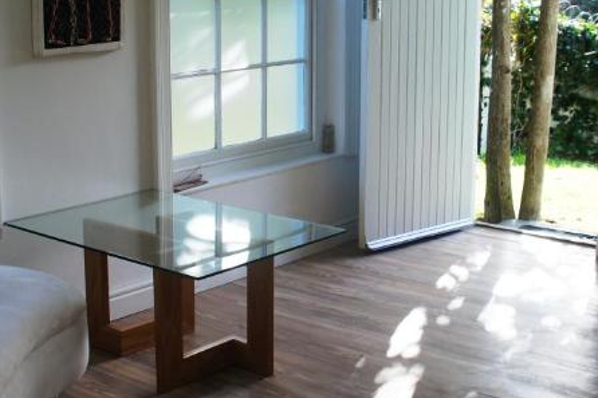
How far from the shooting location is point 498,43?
7012mm

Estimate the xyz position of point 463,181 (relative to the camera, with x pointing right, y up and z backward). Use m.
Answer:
(0.88, 0.10, -5.88)

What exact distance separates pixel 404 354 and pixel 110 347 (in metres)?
1.09

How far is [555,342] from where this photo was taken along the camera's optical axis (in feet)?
14.0

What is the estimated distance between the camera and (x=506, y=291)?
4.85 m

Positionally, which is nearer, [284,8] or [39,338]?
[39,338]

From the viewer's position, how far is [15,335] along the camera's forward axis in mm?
3063

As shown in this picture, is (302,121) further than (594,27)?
No

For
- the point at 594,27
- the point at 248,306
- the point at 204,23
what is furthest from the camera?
the point at 594,27

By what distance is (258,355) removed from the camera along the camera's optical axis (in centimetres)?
391

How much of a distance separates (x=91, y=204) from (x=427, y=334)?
1.39 metres

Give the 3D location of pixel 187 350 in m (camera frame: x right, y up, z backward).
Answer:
(-0.42, -0.56, -4.11)

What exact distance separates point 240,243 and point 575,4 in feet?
18.1

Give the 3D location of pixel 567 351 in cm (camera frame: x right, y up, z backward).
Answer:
(100, -57, -416)

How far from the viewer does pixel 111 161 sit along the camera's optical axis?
14.3ft

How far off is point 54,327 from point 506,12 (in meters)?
4.48

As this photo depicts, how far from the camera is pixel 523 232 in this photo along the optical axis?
585 centimetres

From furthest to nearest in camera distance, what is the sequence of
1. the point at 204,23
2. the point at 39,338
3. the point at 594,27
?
the point at 594,27
the point at 204,23
the point at 39,338

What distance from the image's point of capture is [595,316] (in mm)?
4539

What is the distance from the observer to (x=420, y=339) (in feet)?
14.0

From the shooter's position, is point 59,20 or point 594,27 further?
point 594,27

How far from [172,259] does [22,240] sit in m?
0.89

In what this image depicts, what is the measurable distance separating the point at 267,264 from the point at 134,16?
1218 millimetres
